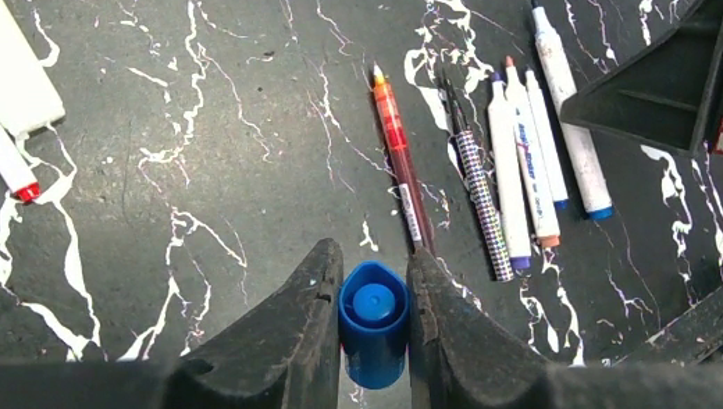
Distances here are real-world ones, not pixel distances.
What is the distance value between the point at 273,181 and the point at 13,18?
12.8cm

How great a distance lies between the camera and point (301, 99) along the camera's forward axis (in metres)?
0.298

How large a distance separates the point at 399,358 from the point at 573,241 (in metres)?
0.257

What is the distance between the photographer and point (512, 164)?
1.090 feet

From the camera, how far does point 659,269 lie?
38.0 cm

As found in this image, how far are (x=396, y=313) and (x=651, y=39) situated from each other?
0.367 m

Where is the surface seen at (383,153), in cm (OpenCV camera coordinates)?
(1.2, -2.7, 31.2)

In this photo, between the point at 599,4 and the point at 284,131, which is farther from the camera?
the point at 599,4

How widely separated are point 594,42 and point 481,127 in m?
0.112

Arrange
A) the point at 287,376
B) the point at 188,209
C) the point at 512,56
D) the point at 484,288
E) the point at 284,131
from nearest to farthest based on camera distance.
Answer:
the point at 287,376 < the point at 188,209 < the point at 284,131 < the point at 484,288 < the point at 512,56

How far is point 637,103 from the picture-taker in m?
0.308

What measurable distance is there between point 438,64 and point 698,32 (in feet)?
0.427

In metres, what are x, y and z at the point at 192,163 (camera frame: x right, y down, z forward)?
(-0.076, -0.019, 0.274)

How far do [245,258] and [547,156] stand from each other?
18.3 cm

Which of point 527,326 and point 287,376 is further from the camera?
point 527,326

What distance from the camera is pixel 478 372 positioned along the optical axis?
0.237 feet

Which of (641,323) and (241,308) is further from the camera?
(641,323)

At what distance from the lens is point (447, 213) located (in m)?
0.323

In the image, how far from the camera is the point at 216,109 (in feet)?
0.921

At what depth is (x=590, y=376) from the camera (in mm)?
38

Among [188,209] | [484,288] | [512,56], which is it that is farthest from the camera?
[512,56]

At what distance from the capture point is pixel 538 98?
1.144ft

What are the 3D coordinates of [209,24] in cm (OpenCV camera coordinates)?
(-7.2, -8.5, 28.4)
